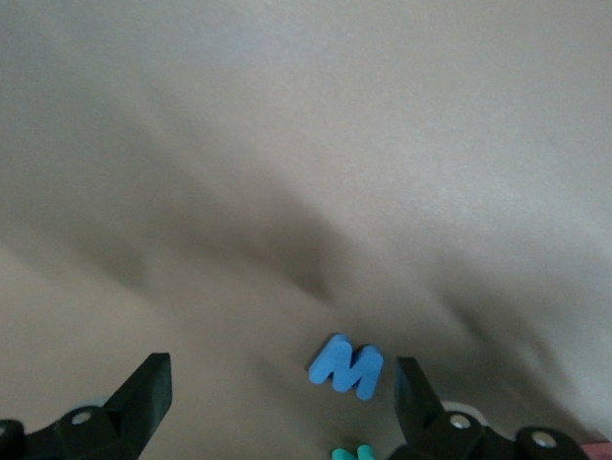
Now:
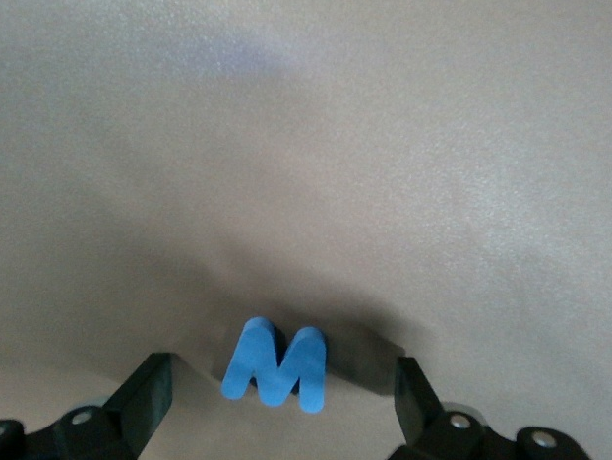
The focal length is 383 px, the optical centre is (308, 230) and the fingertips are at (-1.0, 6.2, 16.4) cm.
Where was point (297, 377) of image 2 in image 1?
[360, 376]
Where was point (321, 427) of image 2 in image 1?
[364, 409]
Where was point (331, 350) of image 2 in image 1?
[386, 362]
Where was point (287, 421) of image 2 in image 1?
[347, 403]
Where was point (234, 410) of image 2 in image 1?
[315, 390]
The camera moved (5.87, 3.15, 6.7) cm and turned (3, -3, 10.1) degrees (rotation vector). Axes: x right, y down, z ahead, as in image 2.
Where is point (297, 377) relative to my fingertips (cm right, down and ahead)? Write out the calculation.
Match in image 1: (360, 376)
Lens distortion: small
With the camera's turn undone = (360, 376) rotated by (-3, 3, -10.1) degrees = (409, 387)
Disparity in x = 409 - 297 = 112 px
Pixels from centre = 409 - 308 = 101 px
Depth = (focal length * move right - pixels from centre * move ahead) / disparity = (383 * 5.87 - 101 * 6.7) / 112 = (2248.21 - 676.7) / 112 = 1571.51 / 112 = 14.0 cm
Right of the camera = (x - centre x) * depth / focal length = (297 - 308) * 14.0 / 383 = -0.4 cm
Down from the camera = (y - centre y) * depth / focal length = (377 - 230) * 14.0 / 383 = 5.4 cm
From the fingertips = (right, down, depth) - fingertips = (-0.4, 5.4, 14.0) - (-1.0, 6.2, 16.4) = (0.6, -0.8, -2.4) cm
Between the fingers? maybe
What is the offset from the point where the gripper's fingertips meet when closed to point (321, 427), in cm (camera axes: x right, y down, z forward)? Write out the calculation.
Match in image 1: (364, 409)
Lens distortion: small
With the camera's turn undone = (364, 409) rotated by (-3, 3, -10.1) degrees = (420, 421)
Disparity in x = 420 - 321 = 99 px
Pixels from centre = 420 - 308 = 112 px
Depth = (focal length * move right - pixels from centre * move ahead) / disparity = (383 * 5.87 - 112 * 6.7) / 99 = (2248.21 - 750.4) / 99 = 1497.81 / 99 = 15.1 cm
Right of the camera = (x - centre x) * depth / focal length = (321 - 308) * 15.1 / 383 = 0.5 cm
Down from the camera = (y - centre y) * depth / focal length = (427 - 230) * 15.1 / 383 = 7.8 cm
From the fingertips = (right, down, depth) - fingertips = (0.5, 7.8, 15.1) - (-1.0, 6.2, 16.4) = (1.5, 1.6, -1.3) cm
Between the fingers? maybe
